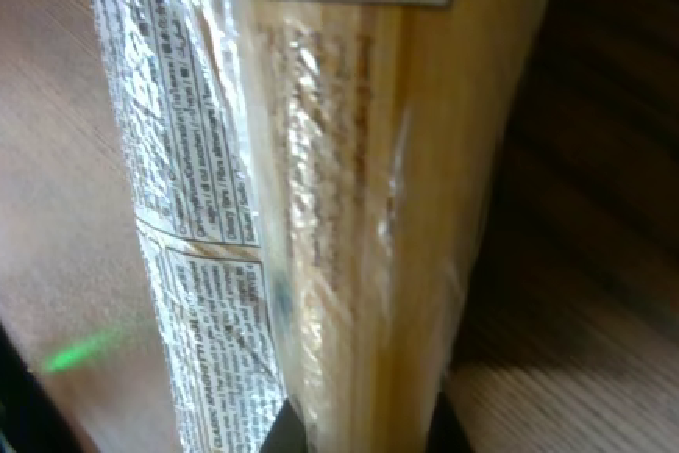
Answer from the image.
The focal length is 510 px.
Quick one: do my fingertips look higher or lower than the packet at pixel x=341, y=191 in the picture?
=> lower
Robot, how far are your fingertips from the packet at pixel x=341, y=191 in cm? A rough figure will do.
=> 6
